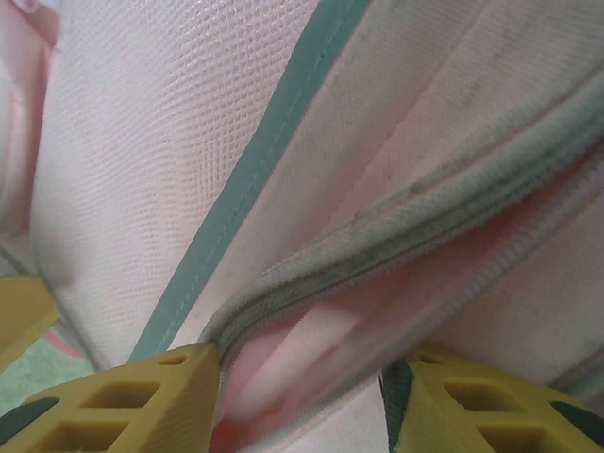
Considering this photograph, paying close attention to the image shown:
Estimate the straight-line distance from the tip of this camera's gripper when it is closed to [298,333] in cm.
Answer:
0.6

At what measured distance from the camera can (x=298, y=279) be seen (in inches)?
3.29

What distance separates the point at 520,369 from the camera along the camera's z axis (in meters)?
0.078

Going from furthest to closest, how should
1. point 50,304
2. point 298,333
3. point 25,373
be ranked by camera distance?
point 25,373
point 50,304
point 298,333

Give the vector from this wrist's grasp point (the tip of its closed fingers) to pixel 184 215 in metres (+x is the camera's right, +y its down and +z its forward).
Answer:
(-0.036, -0.037, 0.020)

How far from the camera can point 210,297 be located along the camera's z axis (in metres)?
0.118

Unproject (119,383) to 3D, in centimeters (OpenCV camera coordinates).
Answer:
(-3.5, 3.1, 7.1)

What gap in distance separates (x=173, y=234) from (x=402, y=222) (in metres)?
0.074

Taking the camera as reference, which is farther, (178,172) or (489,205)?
(178,172)

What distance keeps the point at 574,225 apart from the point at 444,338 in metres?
0.035

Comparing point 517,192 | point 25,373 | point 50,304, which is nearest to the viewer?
point 517,192

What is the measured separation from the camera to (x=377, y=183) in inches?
3.38

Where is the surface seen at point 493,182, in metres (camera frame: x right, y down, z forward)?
(0.036, -0.008, 0.068)

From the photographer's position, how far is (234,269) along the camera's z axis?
0.111m

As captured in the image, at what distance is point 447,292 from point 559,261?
2.2 centimetres

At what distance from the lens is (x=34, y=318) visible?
5.56 inches

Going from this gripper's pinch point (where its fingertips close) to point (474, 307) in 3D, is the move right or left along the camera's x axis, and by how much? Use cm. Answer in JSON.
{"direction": "right", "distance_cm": 3.7}

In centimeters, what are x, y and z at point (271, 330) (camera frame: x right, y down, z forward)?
(-0.7, 2.7, 9.5)

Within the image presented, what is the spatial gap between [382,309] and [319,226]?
26 mm

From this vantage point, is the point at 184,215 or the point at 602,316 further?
the point at 184,215

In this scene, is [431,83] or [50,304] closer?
[431,83]

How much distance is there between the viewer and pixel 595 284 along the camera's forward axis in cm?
7.0

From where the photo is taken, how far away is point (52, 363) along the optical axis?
1.134 ft

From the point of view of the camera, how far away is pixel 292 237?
0.100 meters

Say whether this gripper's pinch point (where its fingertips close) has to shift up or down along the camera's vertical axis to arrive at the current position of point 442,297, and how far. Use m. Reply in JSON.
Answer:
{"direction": "up", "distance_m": 0.019}
